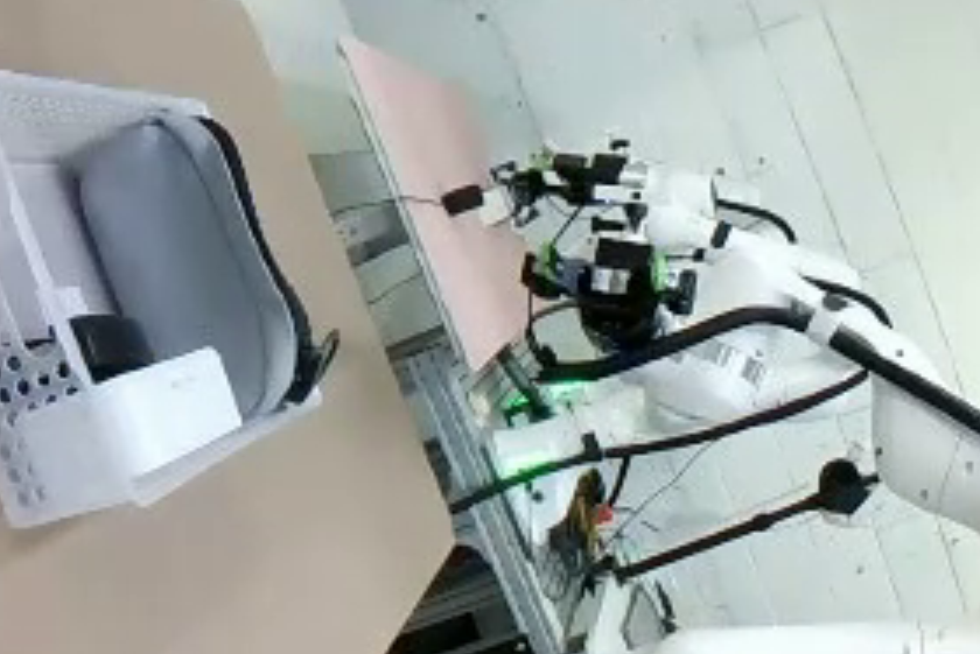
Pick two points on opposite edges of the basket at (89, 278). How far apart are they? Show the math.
True span ≈ 21.6 cm
Opposite edges: (15, 74), (168, 491)
Apparent span = √((168 − 15)² + (491 − 74)²) = 444 px
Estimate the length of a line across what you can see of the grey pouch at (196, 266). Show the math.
True span ≈ 18.9 cm
Opposite edges: (126, 129), (272, 412)
Apparent span = √((272 − 126)² + (412 − 129)²) = 318 px
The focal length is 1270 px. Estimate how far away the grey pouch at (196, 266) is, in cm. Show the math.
Distance from the camera = focal length × true span ÷ apparent span = 1270 × 18.9 ÷ 318 = 75.5 cm
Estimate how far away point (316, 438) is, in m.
0.99
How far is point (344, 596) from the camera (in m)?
0.93
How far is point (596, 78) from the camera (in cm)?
327.1
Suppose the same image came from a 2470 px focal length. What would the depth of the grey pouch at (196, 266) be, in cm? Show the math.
Distance from the camera = focal length × true span ÷ apparent span = 2470 × 18.9 ÷ 318 = 146.8 cm
